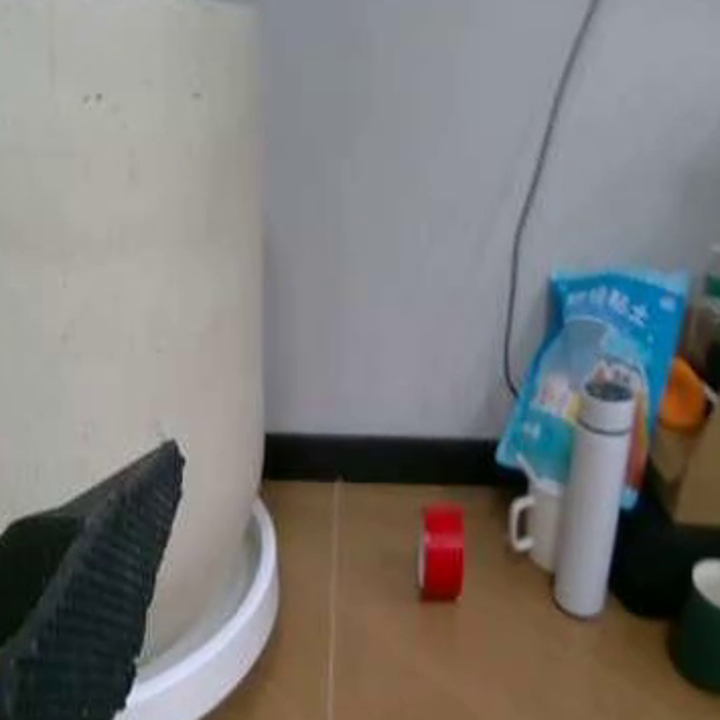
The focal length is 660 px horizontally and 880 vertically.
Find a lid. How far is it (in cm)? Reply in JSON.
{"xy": [609, 400], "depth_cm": 76.0}
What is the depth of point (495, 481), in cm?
108.4
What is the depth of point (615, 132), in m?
0.93
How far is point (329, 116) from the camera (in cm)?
89.8
